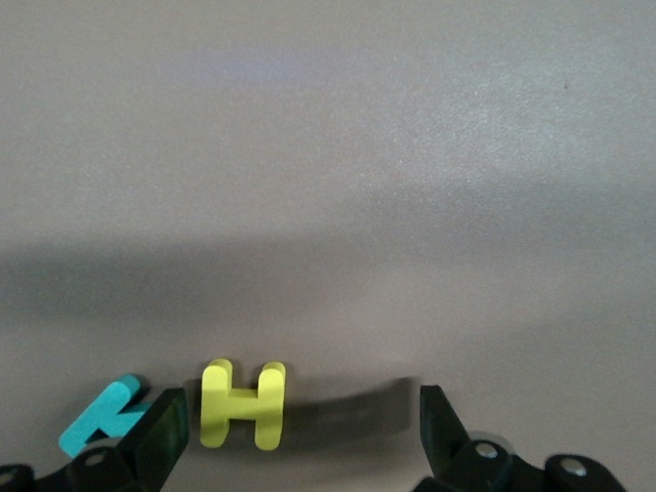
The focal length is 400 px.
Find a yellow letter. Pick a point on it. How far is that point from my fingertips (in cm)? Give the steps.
Where the fingertips would meet: pixel (304, 392), depth ≈ 16.4 cm
Yellow letter: pixel (223, 404), depth ≈ 14.5 cm
Forward = object depth - fingertip depth = 14.5 - 16.4 = -1.9 cm
Right of the fingertips ≈ -2.8 cm
Down from the fingertips ≈ -0.2 cm
Total distance = √(forward² + right² + down²) = √((-1.9)² + (-2.8)² + (-0.2)²) = 3.4 cm
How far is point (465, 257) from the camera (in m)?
0.150
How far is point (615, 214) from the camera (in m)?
0.151
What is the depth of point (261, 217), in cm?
14.6
